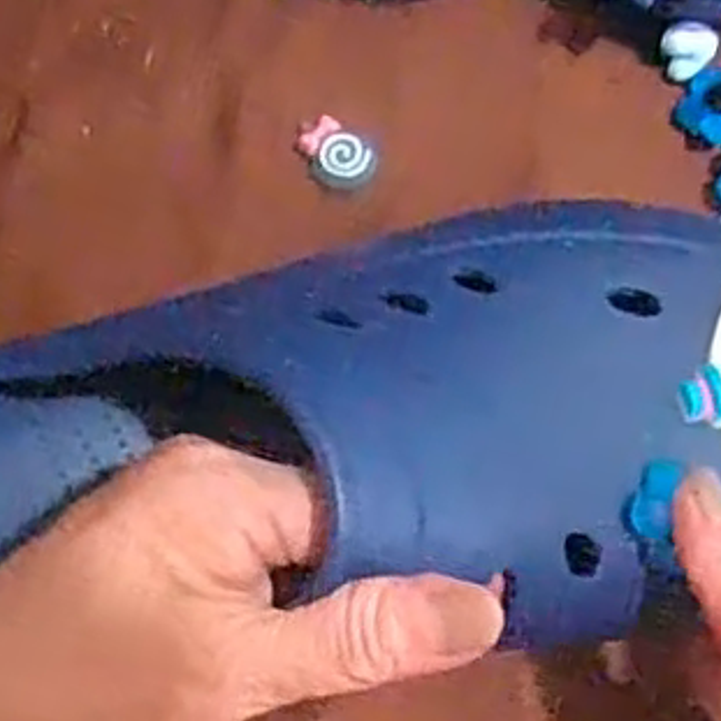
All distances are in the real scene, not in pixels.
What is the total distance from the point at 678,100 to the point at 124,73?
0.551 ft

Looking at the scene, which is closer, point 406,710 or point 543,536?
point 543,536

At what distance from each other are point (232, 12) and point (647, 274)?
152 mm

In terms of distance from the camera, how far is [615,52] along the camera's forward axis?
39.7 cm

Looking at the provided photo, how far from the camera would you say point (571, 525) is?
11.60 inches

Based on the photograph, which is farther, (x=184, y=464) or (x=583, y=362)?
(x=583, y=362)

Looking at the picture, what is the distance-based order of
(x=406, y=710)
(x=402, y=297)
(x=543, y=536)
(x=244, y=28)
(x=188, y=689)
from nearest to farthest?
(x=188, y=689) < (x=543, y=536) < (x=402, y=297) < (x=406, y=710) < (x=244, y=28)

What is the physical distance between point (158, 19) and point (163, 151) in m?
0.043

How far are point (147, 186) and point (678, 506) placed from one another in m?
0.181

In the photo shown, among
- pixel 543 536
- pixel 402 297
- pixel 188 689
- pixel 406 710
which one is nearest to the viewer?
pixel 188 689

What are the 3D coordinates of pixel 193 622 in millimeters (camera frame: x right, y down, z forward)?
(-32, 51, 249)

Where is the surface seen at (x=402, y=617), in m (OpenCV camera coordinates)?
(0.008, 0.050, 0.250)

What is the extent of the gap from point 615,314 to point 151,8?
17.4cm

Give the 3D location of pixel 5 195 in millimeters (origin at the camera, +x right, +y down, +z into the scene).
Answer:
(-105, -49, 378)

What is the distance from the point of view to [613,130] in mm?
398

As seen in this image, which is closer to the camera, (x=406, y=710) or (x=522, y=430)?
(x=522, y=430)

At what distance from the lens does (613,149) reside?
398 millimetres

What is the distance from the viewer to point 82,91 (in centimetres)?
38.7

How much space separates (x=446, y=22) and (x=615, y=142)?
0.207 ft

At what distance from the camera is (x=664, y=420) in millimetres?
313

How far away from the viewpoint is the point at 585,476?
30.2 centimetres

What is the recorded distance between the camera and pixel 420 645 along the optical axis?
250 mm

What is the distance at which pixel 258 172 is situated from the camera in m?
0.383
